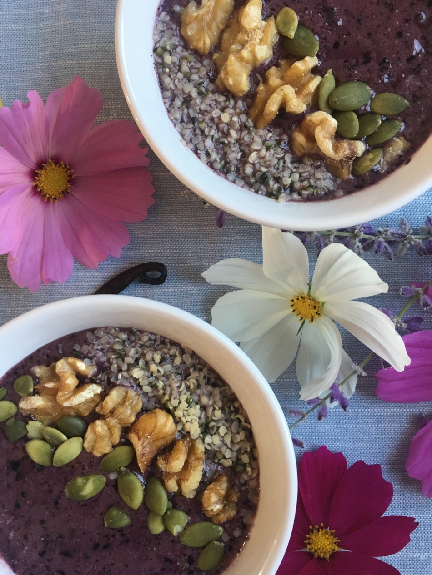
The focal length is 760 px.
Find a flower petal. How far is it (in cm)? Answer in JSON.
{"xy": [242, 276], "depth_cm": 27.2}
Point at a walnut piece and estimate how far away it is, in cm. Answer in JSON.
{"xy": [62, 391], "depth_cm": 25.4}
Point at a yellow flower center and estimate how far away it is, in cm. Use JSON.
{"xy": [53, 180], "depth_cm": 27.2}
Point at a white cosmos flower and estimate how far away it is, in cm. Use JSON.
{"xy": [302, 310], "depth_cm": 27.3}
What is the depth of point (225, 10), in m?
0.244
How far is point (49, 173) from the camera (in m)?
0.271
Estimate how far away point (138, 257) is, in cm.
28.7
